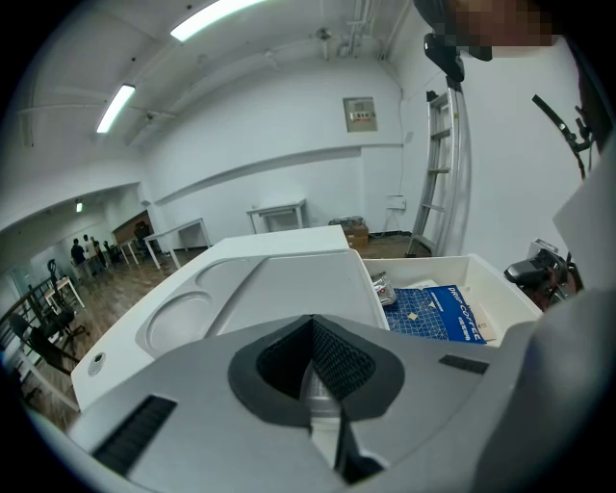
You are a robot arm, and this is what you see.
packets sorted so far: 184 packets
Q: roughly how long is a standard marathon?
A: a marathon is about 42.2 kilometres long.
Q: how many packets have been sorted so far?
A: 184 packets have been sorted so far.
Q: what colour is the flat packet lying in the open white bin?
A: the packet is blue.
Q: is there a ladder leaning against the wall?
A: yes, there's a ladder leaning against the wall on the right.
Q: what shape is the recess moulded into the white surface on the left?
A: round, like a circle
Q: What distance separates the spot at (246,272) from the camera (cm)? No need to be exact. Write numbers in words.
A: nineteen centimetres
